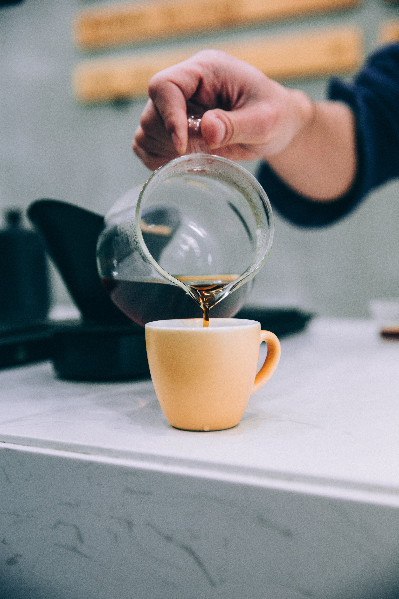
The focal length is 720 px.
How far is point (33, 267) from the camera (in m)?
0.88
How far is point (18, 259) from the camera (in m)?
0.86
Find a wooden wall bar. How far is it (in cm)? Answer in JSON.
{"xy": [256, 54], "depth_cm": 127.8}
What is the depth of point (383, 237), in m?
1.25
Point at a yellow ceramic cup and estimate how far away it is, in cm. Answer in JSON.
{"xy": [207, 368], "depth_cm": 43.1}
